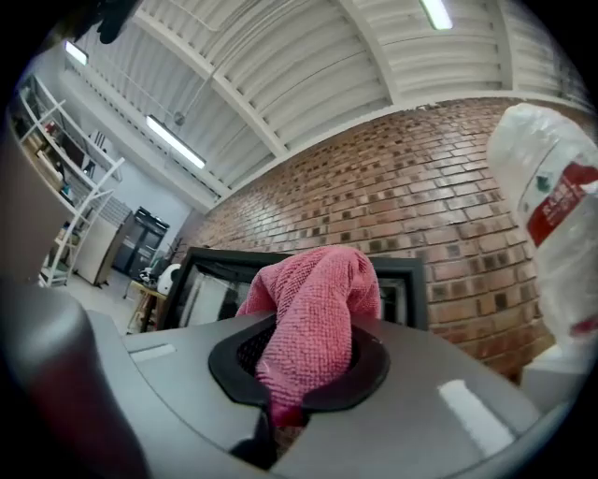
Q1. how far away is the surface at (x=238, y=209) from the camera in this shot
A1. 1.517m

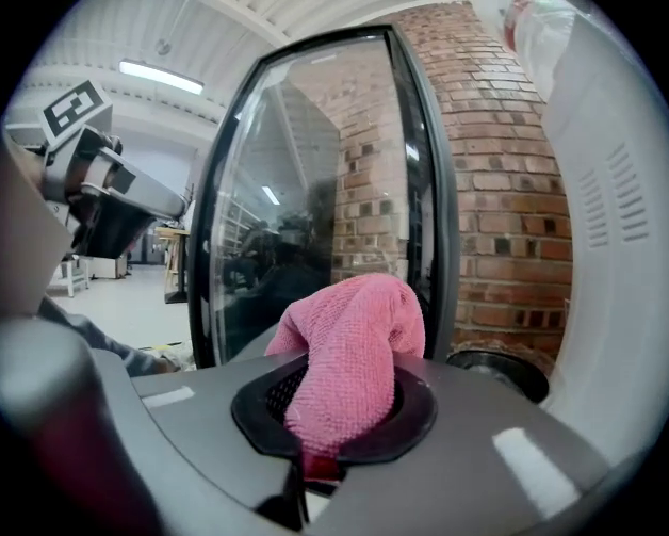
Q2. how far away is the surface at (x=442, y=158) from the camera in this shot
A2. 0.114m

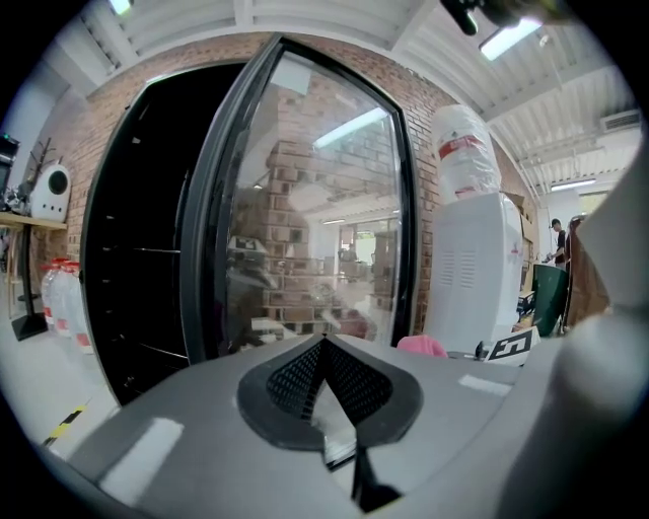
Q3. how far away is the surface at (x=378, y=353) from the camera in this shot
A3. 0.075m

